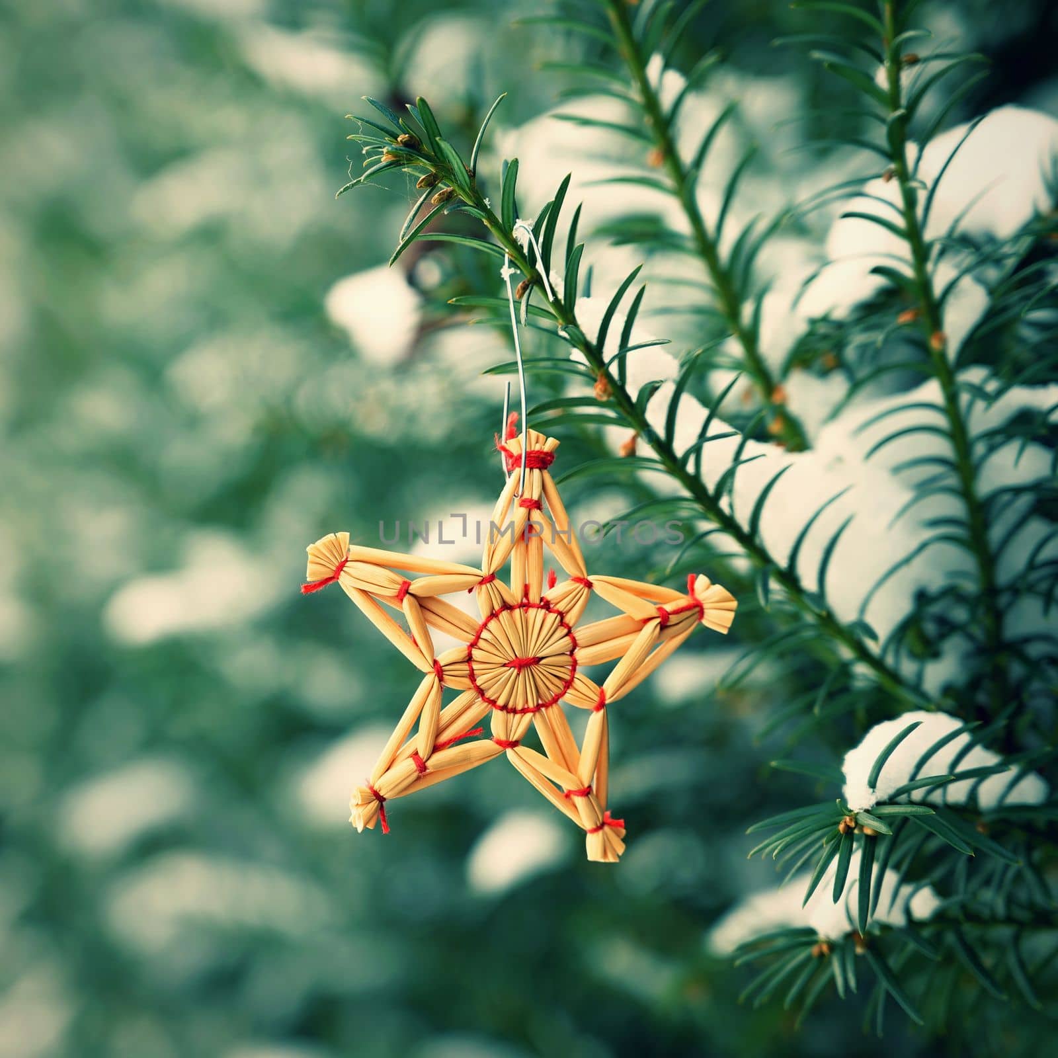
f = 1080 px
the christmas ornament @ x=512, y=652 width, estimated - 3 inches
the woven straw circle observed depth - 7 inches
the evergreen branch @ x=627, y=405 distance from lens - 6 inches
